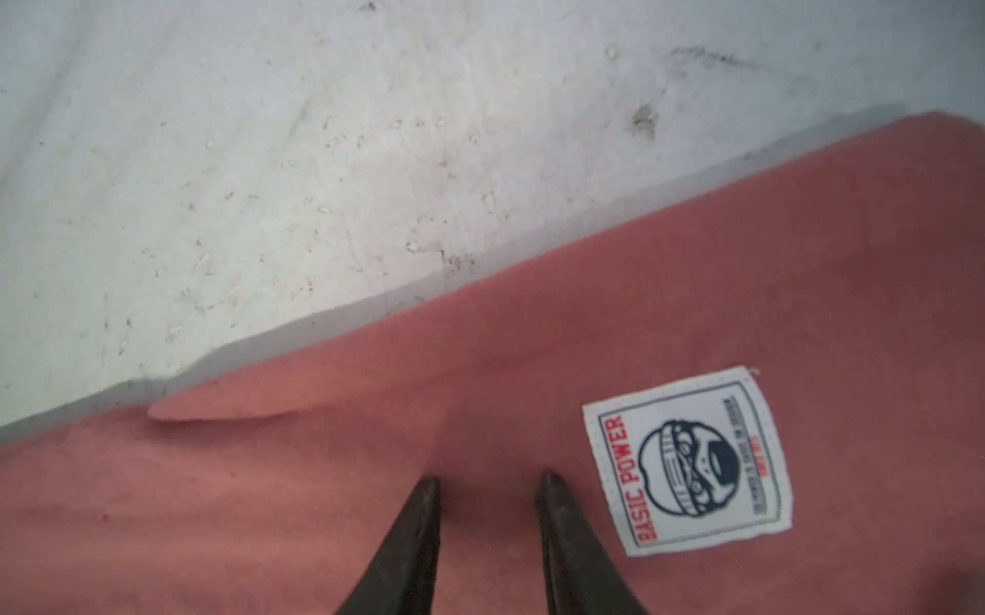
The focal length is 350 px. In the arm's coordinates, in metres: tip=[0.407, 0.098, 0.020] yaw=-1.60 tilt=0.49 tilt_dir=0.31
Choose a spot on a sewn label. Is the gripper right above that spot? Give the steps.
Sewn label: at (688, 460)
Spot straight below the gripper: (483, 497)
Error right in the picture ~ 0.052 m
Error up in the picture ~ 0.014 m
Picture right, in the arm's axes = (cos(yaw), sin(yaw)) = (cos(-1.60), sin(-1.60)) = (-0.029, -1.000)
Picture up, in the arm's axes = (-sin(yaw), cos(yaw)) = (1.000, -0.029)
Move = error right * picture right + error up * picture up = 0.052 * (-0.029, -1.000) + 0.014 * (1.000, -0.029) = (0.012, -0.052) m
New position = tip + move = (0.407, 0.098) + (0.012, -0.052) = (0.419, 0.046) m
Length of the move = sqrt(0.012**2 + (-0.052)**2) = 0.053 m
Lined up (within 0.02 m)? 0.053 >= 0.02, so no
